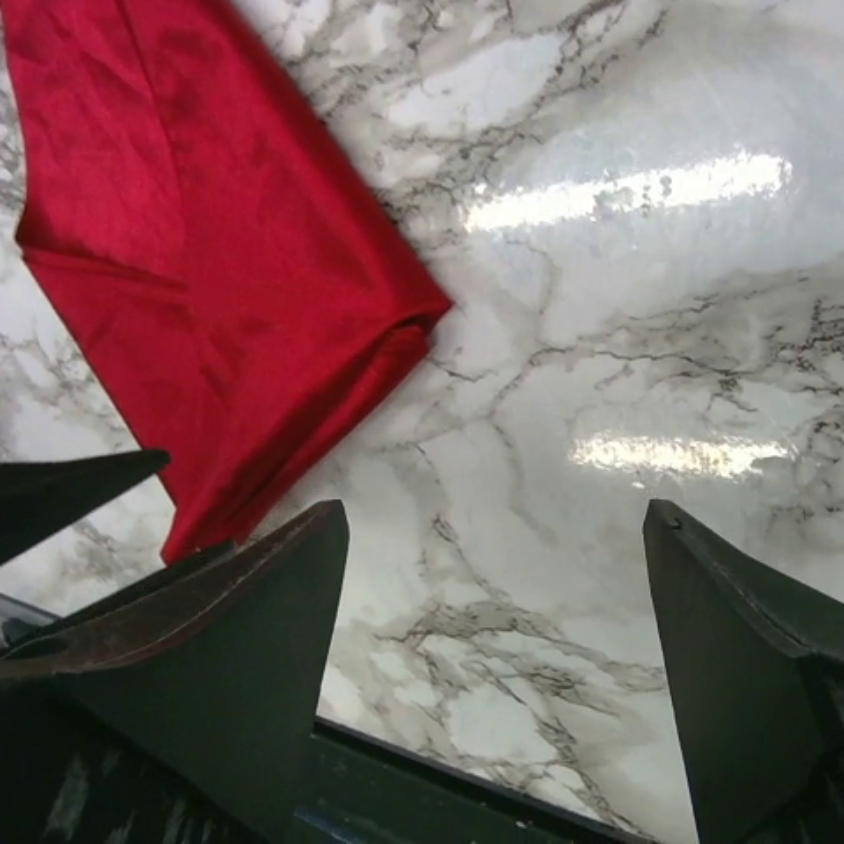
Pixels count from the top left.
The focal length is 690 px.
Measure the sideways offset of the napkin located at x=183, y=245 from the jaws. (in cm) 15.9 to the left
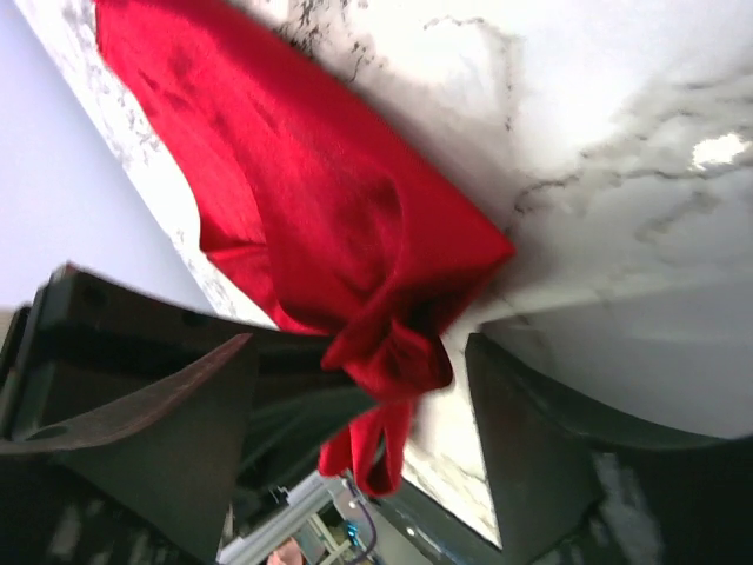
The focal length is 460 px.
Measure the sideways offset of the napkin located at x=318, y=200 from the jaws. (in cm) 1.6 to the left
